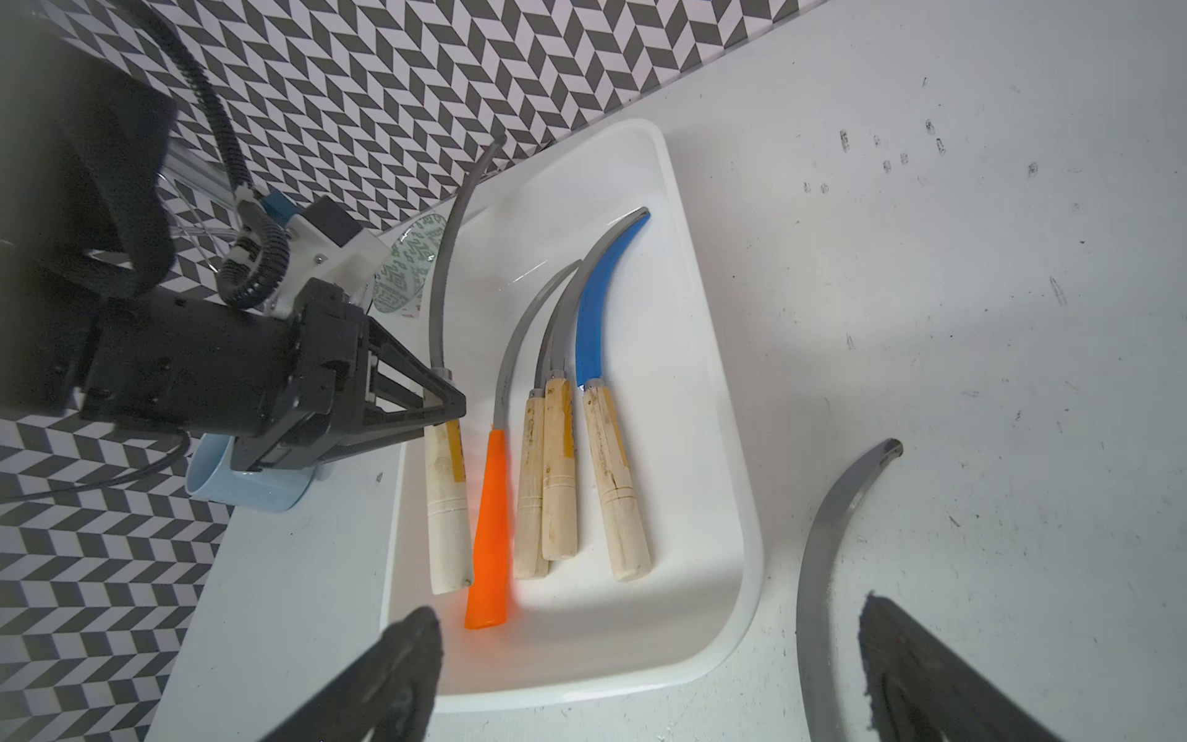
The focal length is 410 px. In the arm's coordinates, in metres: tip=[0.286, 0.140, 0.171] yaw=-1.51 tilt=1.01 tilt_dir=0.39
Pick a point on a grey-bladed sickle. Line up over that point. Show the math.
Grey-bladed sickle: pixel (813, 640)
Going straight down, the gripper lands at: (726, 618)
Gap right in the picture ≈ 0.023 m
Gap up in the picture ≈ -0.009 m
Picture right, in the arm's axes = (cos(yaw), sin(yaw)) = (cos(-1.51), sin(-1.51)) = (0.061, -0.998)
Picture up, in the arm's axes = (-sin(yaw), cos(yaw)) = (0.998, 0.061)
Move = gap right × picture right + gap up × picture up = 0.023 × (0.061, -0.998) + (-0.009) × (0.998, 0.061) = (-0.008, -0.024) m
New position = tip + move = (0.286, 0.140) + (-0.008, -0.024) = (0.278, 0.116) m
Distance to move = √((-0.008)² + (-0.024)²) = 0.025 m
Lined up before the move (within 0.02 m)? 0.025 ≥ 0.02, so no
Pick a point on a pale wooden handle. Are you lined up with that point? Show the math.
Pale wooden handle: pixel (628, 550)
Going straight down, the gripper lands at: (726, 618)
Gap right in the picture ≈ -0.070 m
Gap up in the picture ≈ 0.032 m
Picture right, in the arm's axes = (cos(yaw), sin(yaw)) = (cos(-1.51), sin(-1.51)) = (0.061, -0.998)
Picture up, in the arm's axes = (-sin(yaw), cos(yaw)) = (0.998, 0.061)
Move = gap right × picture right + gap up × picture up = -0.070 × (0.061, -0.998) + 0.032 × (0.998, 0.061) = (0.028, 0.072) m
New position = tip + move = (0.286, 0.140) + (0.028, 0.072) = (0.314, 0.212) m
Distance to move = √(0.028² + 0.072²) = 0.077 m
Lined up (within 0.02 m)? 0.077 ≥ 0.02, so no
